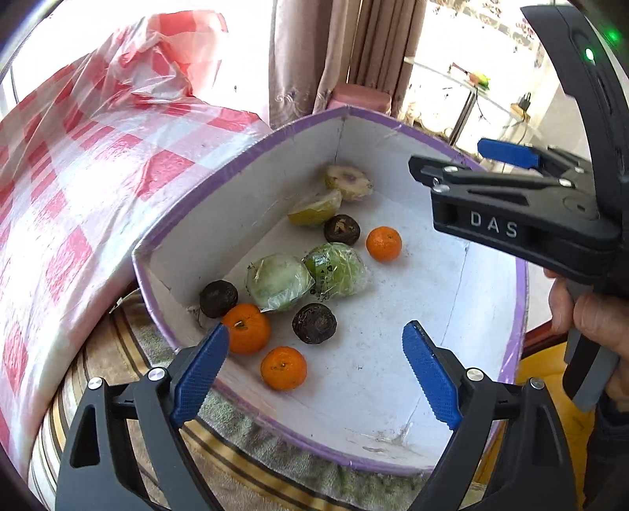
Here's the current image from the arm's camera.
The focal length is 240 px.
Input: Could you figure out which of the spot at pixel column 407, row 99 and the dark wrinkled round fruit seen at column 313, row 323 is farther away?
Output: The spot at pixel column 407, row 99
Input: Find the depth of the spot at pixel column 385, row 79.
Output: Approximately 1064 mm
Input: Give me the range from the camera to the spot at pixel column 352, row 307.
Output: Approximately 243 mm
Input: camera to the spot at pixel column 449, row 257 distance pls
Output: Approximately 295 mm
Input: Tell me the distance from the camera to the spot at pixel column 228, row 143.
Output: Approximately 196 mm
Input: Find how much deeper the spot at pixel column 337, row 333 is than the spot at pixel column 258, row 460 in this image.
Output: Approximately 140 mm
